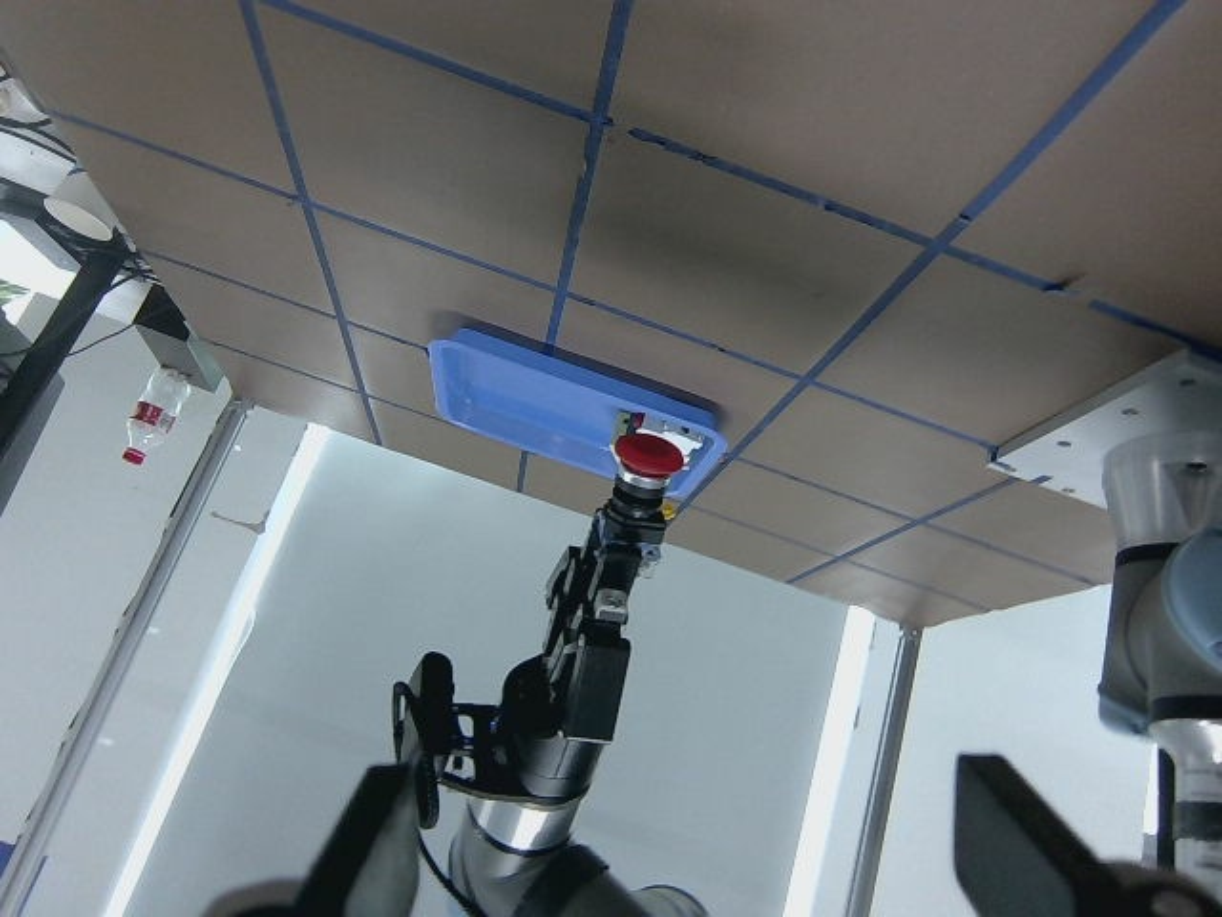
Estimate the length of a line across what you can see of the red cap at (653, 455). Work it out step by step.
True size ≈ 4.4 cm
Opposite edges: (615, 452), (683, 459)
Size in the image = √((683 − 615)² + (459 − 452)²) = 68 px
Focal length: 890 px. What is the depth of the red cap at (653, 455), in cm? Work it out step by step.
Distance = focal length × true size / size in the image = 890 × 4.4 / 68 = 57.6 cm
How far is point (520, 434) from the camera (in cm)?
114.7
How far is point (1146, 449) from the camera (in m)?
0.714
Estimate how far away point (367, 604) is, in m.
2.550
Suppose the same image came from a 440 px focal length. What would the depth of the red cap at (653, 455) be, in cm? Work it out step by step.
Distance = focal length × true size / size in the image = 440 × 4.4 / 68 = 28.5 cm
